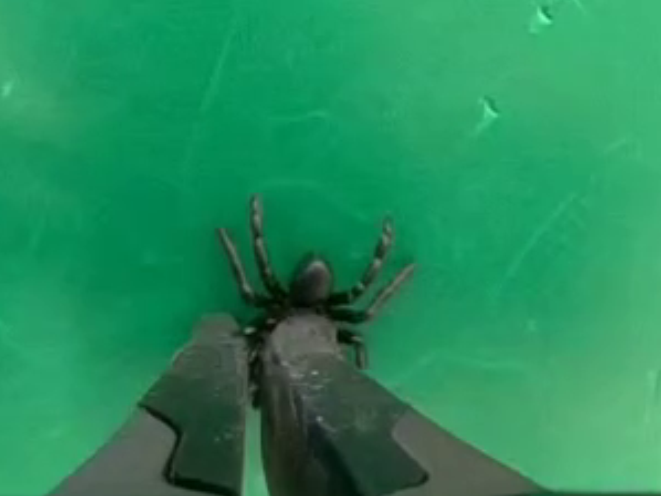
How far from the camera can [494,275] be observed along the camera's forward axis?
4.45 inches

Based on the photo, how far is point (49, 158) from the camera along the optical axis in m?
0.10

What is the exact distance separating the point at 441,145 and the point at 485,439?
4.8 cm

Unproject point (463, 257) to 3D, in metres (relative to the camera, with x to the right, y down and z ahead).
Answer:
(0.019, 0.001, 0.111)

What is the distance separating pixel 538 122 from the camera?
0.354ft

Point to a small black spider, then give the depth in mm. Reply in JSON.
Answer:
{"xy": [306, 288], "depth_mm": 105}

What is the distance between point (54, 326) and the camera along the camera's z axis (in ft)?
0.33

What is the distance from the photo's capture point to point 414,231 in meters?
0.11

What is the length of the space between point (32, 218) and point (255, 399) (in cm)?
4.1

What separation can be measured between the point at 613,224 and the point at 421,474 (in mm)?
64

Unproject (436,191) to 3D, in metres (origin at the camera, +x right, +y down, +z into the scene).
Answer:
(0.015, -0.008, 0.108)

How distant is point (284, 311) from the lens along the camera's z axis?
105 millimetres

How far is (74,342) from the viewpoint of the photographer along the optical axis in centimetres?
10.3

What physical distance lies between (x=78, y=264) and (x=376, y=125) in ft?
0.15

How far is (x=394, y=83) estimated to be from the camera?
102 millimetres
